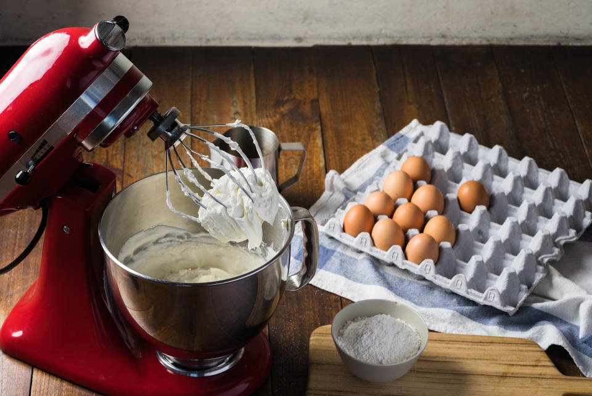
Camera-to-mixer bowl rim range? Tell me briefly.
Maybe 1.1 m.
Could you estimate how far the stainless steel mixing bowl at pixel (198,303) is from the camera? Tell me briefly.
Around 1.1 m.
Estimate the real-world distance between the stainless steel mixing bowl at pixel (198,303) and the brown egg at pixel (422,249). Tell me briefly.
Roughly 0.4 m in a straight line.
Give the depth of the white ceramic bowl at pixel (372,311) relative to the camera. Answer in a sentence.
It's roughly 1.3 m from the lens.
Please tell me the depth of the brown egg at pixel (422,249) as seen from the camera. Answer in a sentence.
The brown egg at pixel (422,249) sits about 1.4 m away.
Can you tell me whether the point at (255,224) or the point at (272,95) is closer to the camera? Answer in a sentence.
The point at (255,224) sits closer.
